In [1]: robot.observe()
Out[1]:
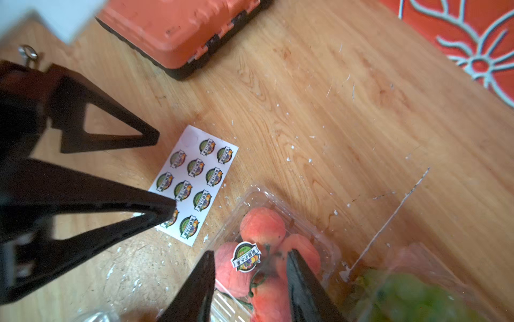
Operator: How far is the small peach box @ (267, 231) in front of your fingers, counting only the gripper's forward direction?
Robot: Something like 5.8cm.
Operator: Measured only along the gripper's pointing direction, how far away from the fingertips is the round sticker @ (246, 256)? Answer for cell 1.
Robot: Approx. 4.2cm.
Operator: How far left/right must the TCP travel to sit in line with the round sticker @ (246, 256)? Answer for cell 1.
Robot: Close to 0.5cm left.
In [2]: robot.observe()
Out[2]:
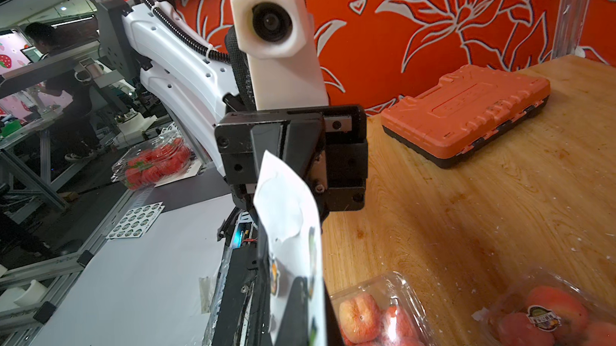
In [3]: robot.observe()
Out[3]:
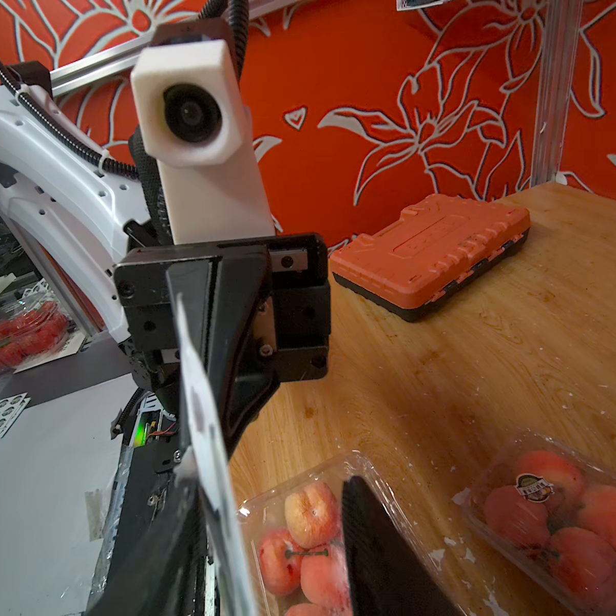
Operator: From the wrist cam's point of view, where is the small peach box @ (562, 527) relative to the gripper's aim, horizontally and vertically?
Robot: 20.6cm right and 15.7cm down.
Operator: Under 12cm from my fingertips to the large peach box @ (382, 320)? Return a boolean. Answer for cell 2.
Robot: false
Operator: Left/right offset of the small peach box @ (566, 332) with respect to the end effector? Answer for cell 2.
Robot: Around 23.1cm right.
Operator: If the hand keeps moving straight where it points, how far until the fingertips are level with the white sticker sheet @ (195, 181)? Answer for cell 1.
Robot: I'd say 12.1cm.
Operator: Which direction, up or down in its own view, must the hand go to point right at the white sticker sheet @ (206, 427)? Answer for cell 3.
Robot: The answer is up.
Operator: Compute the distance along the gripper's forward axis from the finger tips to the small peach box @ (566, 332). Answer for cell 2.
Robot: 7.3cm.
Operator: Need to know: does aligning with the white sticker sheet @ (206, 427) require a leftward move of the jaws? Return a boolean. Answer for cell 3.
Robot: true
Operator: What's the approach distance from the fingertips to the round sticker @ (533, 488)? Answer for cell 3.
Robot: About 11.4cm along the axis.
